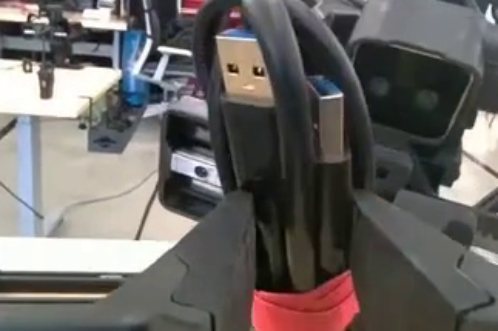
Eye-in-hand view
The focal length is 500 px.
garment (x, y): no garment in view
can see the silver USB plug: true
